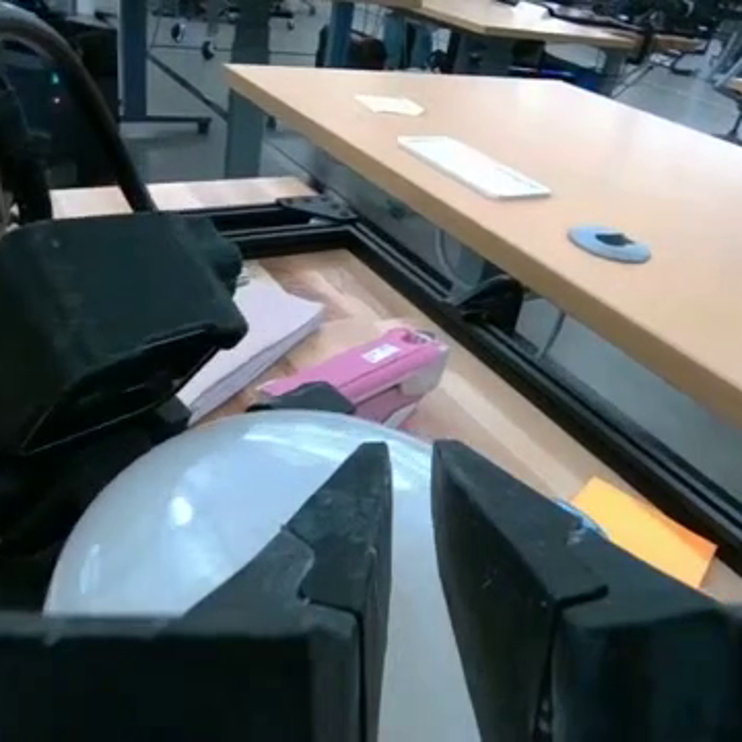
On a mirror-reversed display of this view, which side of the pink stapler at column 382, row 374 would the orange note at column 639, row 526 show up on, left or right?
left
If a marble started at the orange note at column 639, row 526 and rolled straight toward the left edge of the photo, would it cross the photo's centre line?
yes
